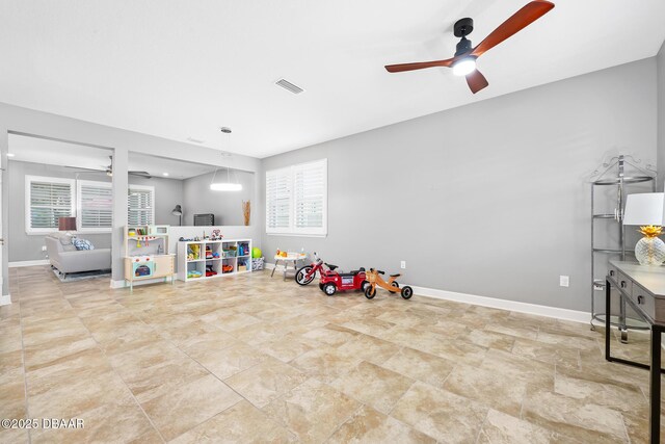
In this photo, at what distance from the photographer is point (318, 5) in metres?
2.13

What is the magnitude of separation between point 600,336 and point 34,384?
15.9 ft

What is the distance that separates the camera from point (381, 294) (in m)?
4.35

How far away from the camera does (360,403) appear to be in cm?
172

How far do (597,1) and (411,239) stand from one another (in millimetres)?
3139

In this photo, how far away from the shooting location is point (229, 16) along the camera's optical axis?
224 cm

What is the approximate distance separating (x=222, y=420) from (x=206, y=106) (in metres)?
3.89

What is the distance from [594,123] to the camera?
3062 mm

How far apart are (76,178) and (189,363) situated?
8831 millimetres

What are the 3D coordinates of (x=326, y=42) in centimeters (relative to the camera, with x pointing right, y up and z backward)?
(-5, 170, -256)

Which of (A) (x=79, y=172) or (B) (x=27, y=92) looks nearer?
(B) (x=27, y=92)

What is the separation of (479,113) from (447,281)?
7.98 feet

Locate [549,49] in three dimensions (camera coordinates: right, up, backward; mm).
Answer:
(2140, 1704, -2674)

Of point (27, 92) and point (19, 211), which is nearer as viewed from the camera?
point (27, 92)

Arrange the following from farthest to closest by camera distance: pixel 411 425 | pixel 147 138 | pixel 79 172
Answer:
pixel 79 172 → pixel 147 138 → pixel 411 425

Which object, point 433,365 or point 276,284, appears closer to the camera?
point 433,365

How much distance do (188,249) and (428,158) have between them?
16.1 feet

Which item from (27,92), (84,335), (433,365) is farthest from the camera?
(27,92)

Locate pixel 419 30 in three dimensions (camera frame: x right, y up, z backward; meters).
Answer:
(0.77, 1.70, -2.40)

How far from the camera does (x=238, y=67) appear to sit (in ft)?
9.73

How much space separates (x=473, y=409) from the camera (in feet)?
5.51

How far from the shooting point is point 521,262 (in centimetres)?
346

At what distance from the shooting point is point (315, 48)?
2650 millimetres
